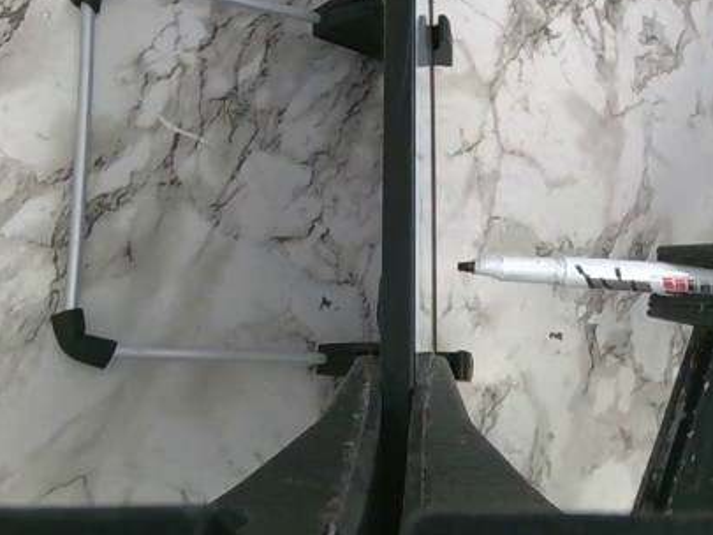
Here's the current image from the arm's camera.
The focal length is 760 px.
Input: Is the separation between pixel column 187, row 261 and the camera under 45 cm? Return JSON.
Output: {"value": true}
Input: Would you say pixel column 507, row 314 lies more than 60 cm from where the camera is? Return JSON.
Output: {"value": false}
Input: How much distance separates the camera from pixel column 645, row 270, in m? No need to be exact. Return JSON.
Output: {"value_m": 0.24}
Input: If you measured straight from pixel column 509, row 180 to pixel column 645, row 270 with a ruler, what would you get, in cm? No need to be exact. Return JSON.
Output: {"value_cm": 18}
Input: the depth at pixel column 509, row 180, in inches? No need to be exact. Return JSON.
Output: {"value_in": 16}
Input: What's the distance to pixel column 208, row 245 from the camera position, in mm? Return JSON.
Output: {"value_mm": 317}
